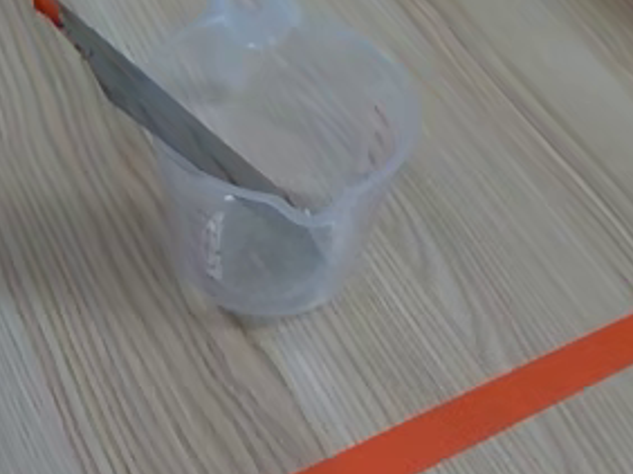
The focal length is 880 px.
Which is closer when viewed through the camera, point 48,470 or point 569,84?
point 48,470

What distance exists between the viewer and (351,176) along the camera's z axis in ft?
1.32

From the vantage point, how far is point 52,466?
306 millimetres

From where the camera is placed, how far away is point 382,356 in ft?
1.15

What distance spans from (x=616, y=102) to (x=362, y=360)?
0.722ft

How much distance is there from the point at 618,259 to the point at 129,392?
0.23m

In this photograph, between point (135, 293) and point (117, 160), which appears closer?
point (135, 293)

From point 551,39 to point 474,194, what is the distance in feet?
0.43

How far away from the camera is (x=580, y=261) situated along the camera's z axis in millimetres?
393

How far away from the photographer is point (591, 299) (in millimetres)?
381

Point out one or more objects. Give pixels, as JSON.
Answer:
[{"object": "clear cup", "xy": [290, 189]}]

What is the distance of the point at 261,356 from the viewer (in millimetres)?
342

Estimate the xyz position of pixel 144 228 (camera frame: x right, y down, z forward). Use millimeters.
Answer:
(-70, -3, 371)

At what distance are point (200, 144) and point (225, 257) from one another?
0.04 meters

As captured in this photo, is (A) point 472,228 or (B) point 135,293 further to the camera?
(A) point 472,228

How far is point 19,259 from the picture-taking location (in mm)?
354

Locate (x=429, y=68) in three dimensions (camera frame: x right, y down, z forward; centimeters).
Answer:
(5.9, -8.7, 45.8)

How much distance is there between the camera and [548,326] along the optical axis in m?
0.37
